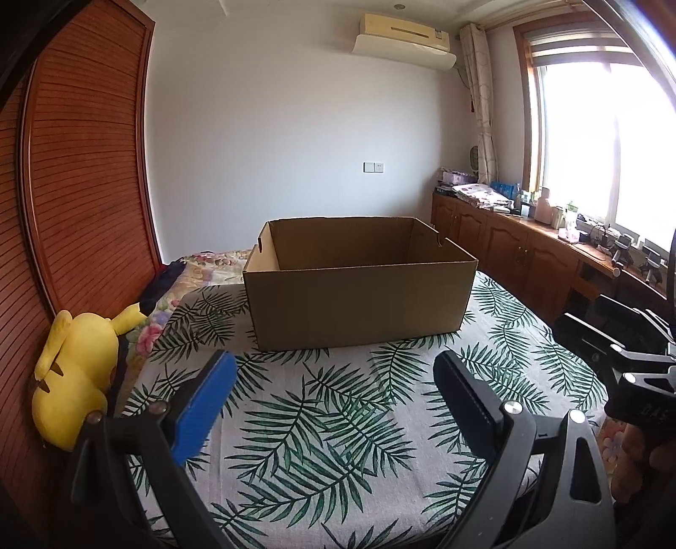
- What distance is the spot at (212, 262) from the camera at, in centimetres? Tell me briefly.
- The spot at (212, 262) is at a depth of 120.5 centimetres.
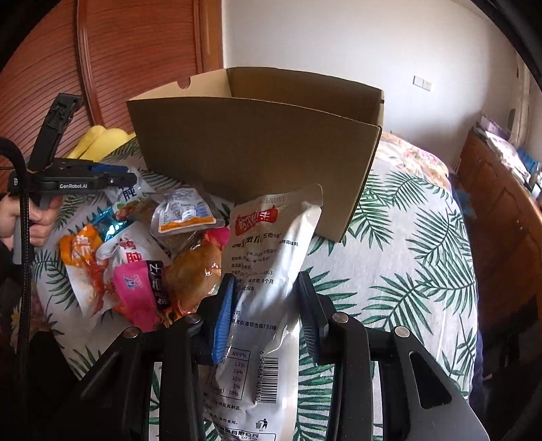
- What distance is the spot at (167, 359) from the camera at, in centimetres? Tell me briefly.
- The spot at (167, 359) is at a depth of 5.1 centimetres.
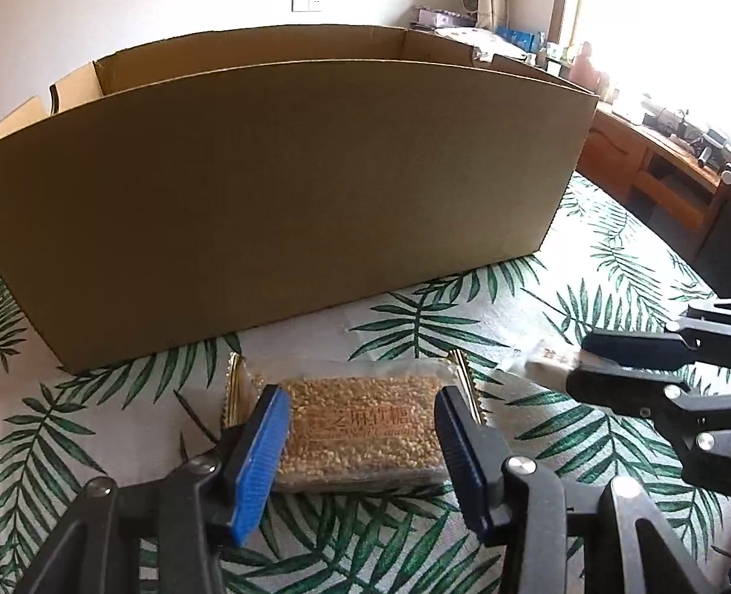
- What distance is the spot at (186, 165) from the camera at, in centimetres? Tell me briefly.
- The spot at (186, 165) is at a depth of 10.2 centimetres.
